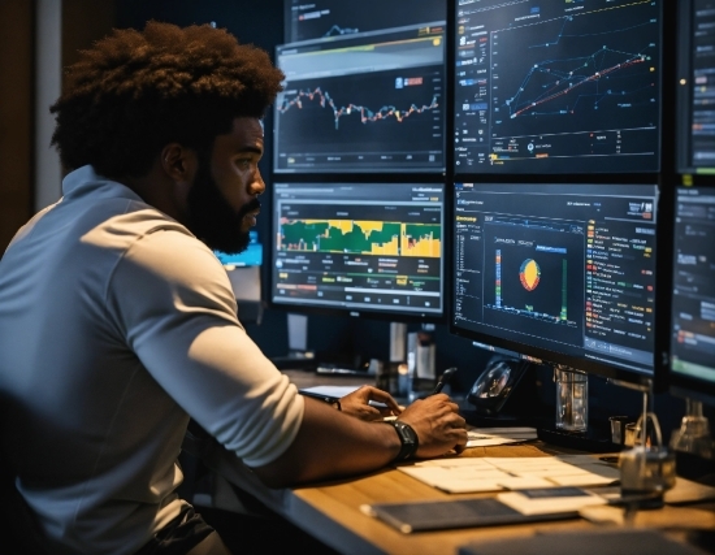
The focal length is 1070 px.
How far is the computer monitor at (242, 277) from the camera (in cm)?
332.6
